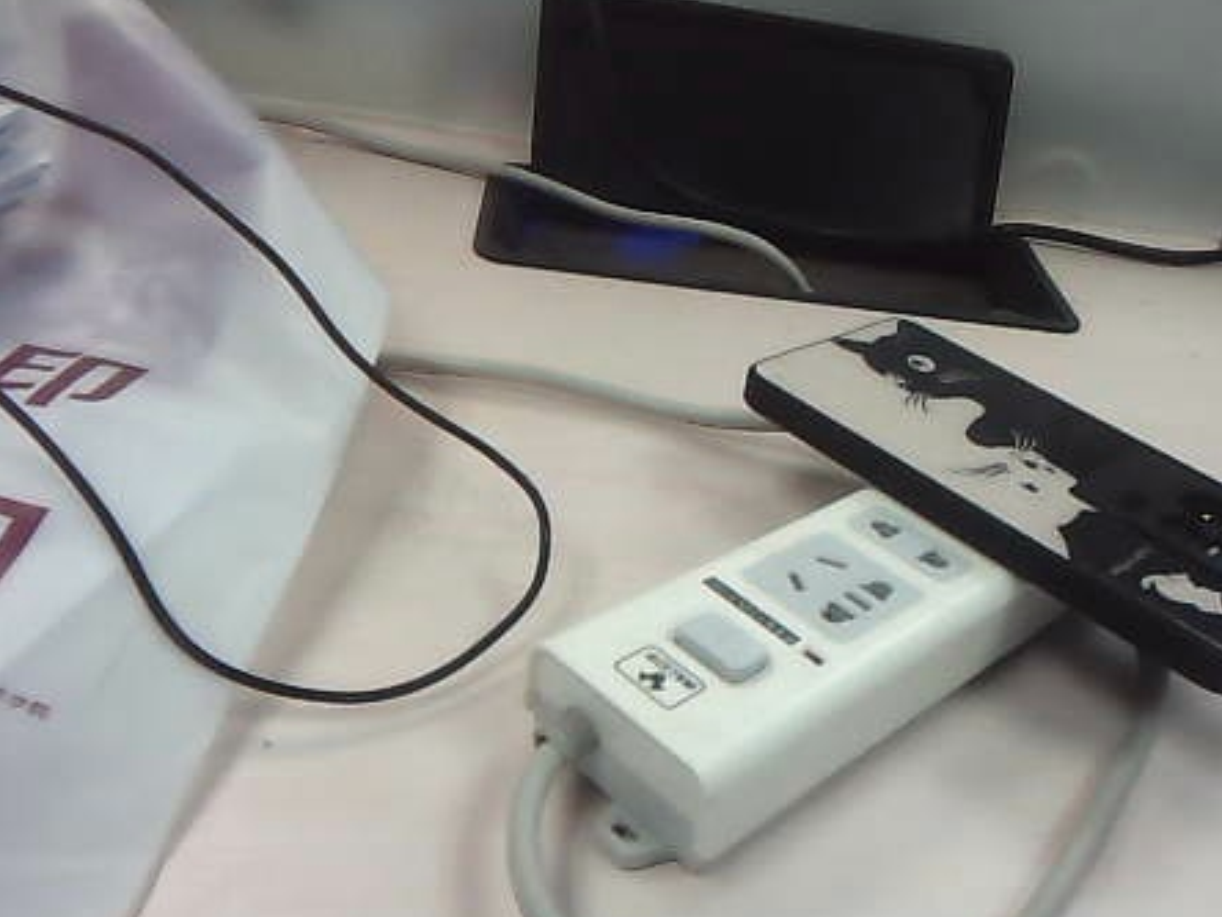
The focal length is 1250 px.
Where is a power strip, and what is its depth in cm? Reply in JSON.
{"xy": [738, 681], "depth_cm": 27.5}
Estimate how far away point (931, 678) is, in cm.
31.3
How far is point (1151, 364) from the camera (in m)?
0.542
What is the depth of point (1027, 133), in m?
0.655
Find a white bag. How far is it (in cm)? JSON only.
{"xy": [42, 731], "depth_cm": 25.4}
